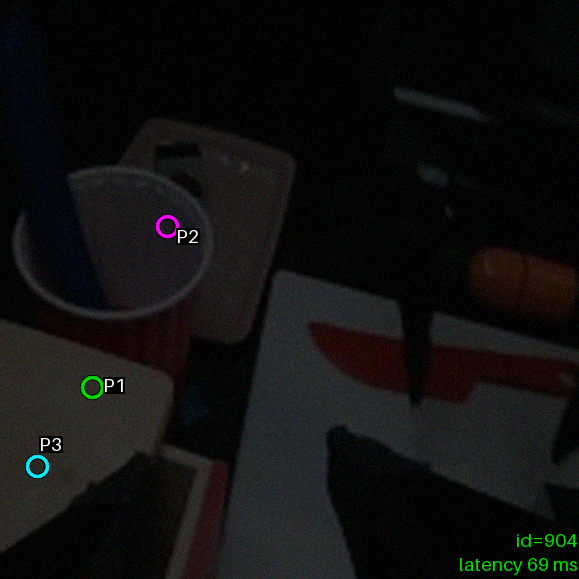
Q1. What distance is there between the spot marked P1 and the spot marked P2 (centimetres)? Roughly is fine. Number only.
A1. 12

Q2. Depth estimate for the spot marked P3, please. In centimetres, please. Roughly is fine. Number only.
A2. 20

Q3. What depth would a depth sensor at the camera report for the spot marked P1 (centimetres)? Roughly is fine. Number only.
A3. 23

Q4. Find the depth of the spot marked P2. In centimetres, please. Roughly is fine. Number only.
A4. 33

